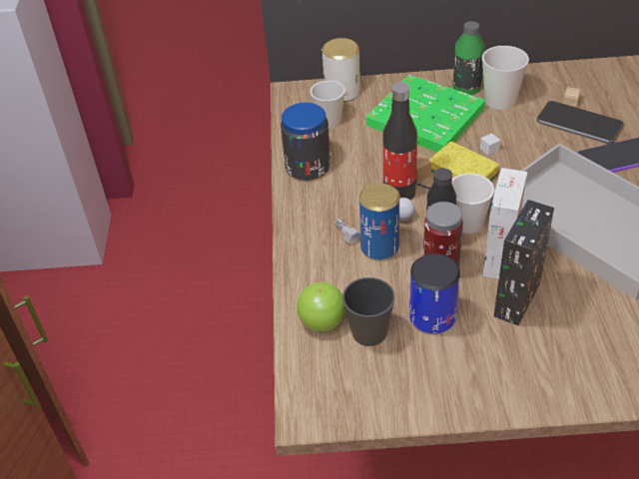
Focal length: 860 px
- Out of the cup at (368, 303) and the point at (608, 149), which is closer in?
(A) the point at (608, 149)
(B) the cup at (368, 303)
- (B) the cup at (368, 303)
- Estimate the distance from the camera to the can at (433, 293).
(A) 2.9 ft
(B) 4.1 ft
- (B) 4.1 ft
- What is the depth value of the box at (503, 217)?
(A) 7.6 ft
(B) 13.6 ft
(C) 4.3 ft
- (C) 4.3 ft
